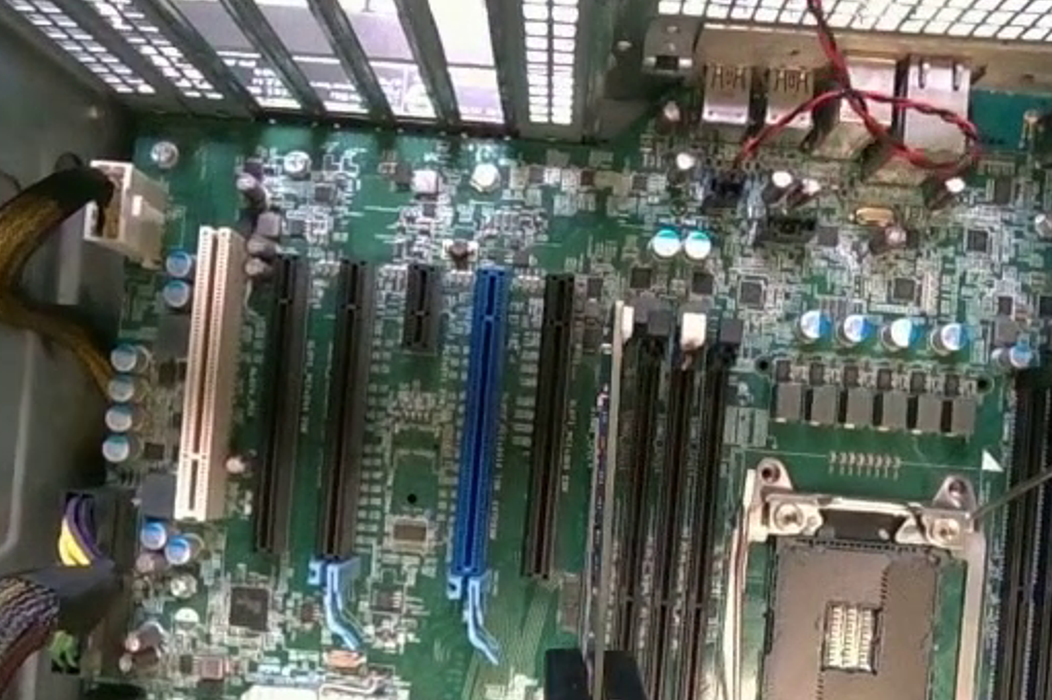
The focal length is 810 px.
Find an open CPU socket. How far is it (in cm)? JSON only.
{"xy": [859, 622], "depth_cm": 24.3}
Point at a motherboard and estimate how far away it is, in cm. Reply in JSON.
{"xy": [406, 211], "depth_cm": 24.9}
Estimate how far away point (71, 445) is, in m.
0.240
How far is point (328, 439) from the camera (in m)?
0.243
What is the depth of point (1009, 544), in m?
0.242
